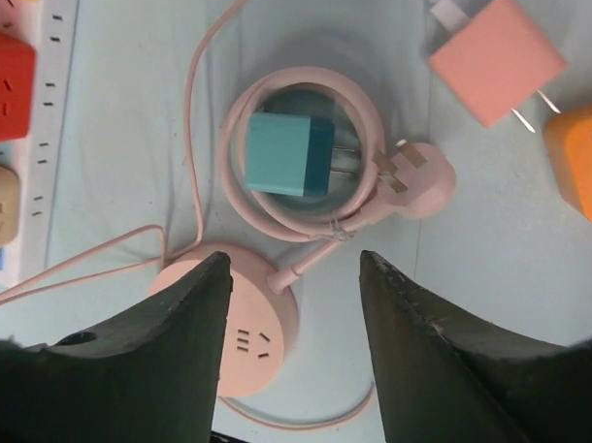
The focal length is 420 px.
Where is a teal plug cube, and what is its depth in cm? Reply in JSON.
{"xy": [290, 140], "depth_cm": 21.5}
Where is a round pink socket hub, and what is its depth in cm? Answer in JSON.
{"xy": [262, 319], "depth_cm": 25.4}
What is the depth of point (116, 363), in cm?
5.9
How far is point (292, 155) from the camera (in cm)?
21.5
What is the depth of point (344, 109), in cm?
22.2
